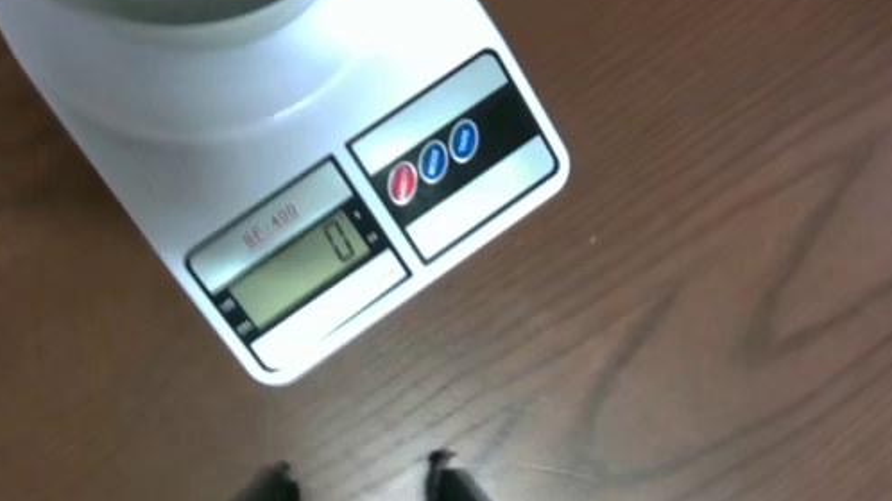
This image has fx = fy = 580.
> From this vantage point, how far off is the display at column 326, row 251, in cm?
That's 22.0 centimetres.
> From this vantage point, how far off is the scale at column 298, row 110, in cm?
That's 20.9 centimetres.
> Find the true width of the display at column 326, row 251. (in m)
Somewhere near 0.021 metres.
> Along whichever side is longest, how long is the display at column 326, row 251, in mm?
close to 52 millimetres
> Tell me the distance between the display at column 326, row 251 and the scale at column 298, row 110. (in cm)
Estimated: 5.2 centimetres.
